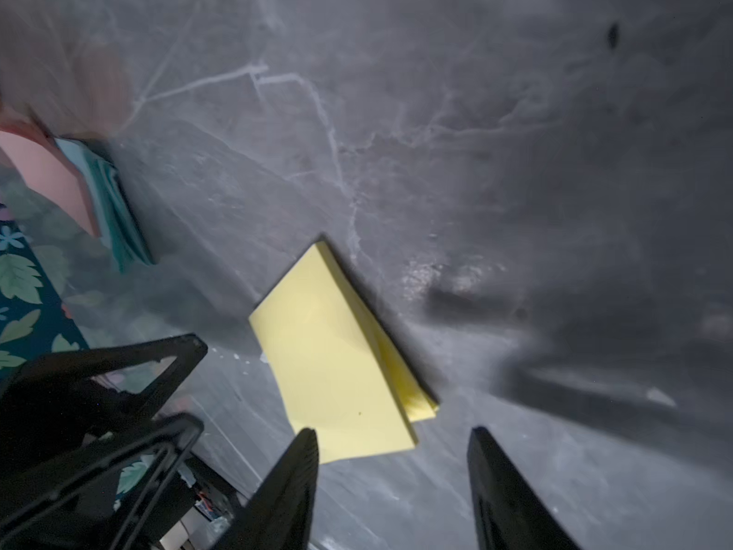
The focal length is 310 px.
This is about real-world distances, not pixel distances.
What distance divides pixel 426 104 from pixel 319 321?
8.7 centimetres

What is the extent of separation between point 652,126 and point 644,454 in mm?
82

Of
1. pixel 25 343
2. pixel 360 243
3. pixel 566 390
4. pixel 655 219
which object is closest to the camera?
pixel 655 219

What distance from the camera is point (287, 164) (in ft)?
0.38

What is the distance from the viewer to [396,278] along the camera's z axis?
0.11 m

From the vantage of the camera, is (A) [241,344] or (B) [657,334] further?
(A) [241,344]

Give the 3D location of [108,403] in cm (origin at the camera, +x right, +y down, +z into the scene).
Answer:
(-13.9, 6.5, 17.8)

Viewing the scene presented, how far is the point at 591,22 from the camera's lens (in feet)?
0.18

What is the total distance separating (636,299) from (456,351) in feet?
0.17

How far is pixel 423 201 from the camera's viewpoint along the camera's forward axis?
9.1cm

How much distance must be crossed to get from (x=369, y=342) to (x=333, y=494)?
5.88 inches

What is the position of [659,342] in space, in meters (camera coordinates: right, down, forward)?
(0.070, 0.015, 0.071)

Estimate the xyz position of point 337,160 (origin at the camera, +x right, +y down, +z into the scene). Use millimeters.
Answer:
(-9, -36, 103)

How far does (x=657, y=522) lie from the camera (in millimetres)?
89

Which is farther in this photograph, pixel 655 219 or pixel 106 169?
pixel 106 169

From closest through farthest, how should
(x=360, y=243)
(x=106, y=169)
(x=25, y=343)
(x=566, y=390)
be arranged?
(x=566, y=390), (x=360, y=243), (x=106, y=169), (x=25, y=343)

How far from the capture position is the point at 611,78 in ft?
0.19

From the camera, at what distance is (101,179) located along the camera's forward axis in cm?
20.1

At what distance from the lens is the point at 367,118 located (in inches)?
3.58

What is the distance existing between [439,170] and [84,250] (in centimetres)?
36.9

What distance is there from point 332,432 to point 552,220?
0.12 meters

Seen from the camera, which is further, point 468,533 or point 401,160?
point 468,533

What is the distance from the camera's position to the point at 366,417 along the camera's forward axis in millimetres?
127
